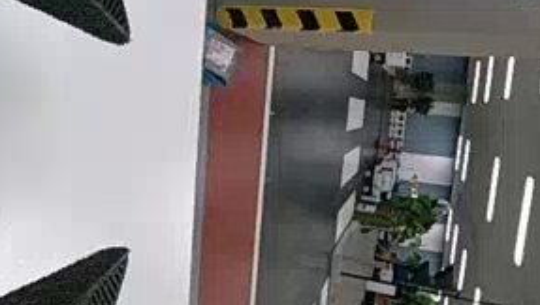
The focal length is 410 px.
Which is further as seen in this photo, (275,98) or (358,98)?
(358,98)

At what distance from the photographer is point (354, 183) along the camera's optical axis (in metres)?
8.096

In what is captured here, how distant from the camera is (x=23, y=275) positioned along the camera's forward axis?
0.967ft

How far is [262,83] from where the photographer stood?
2.969m

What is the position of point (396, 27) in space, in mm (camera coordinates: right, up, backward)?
(580, 576, -1833)

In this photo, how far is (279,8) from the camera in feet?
6.497

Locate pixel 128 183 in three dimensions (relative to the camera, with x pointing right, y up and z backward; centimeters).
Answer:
(-12.9, -2.8, -38.2)

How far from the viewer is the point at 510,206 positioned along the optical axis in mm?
6518

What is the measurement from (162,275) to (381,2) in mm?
1701

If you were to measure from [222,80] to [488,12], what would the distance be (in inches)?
49.70

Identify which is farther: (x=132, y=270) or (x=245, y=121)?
(x=245, y=121)

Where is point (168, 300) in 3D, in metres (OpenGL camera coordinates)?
(-0.114, -0.167, -0.468)

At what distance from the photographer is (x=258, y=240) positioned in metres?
3.316

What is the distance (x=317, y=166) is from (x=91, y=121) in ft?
15.162

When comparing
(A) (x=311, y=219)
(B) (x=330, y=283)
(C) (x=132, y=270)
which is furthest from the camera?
(B) (x=330, y=283)

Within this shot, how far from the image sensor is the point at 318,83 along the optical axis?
4556 mm

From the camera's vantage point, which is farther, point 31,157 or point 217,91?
point 217,91

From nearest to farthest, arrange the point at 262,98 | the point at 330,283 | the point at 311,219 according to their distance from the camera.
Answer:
the point at 262,98, the point at 311,219, the point at 330,283

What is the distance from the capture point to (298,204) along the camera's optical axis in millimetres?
4294

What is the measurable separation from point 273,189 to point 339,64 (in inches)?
104.15

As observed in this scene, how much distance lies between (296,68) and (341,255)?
409.5cm

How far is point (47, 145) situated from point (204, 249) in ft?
7.513

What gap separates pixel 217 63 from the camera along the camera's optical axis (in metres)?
1.987
